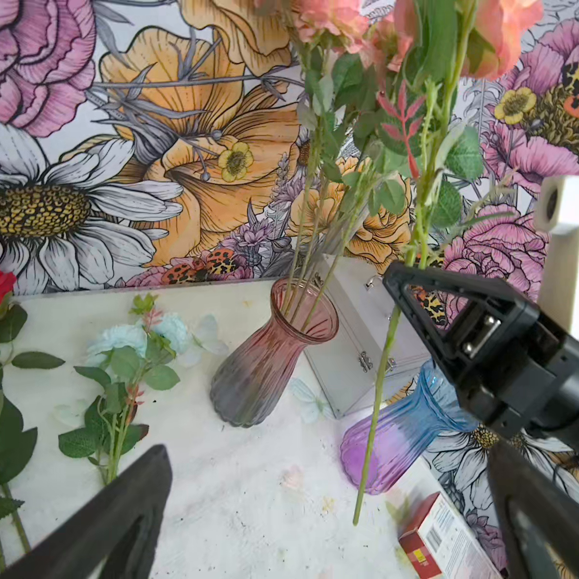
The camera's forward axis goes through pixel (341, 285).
Estimate where the vase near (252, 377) is relative to the camera in 3D, returning x, y, z in centimetres with axes x right, y down, z forward.
Answer: [-11.2, 12.3, 44.4]
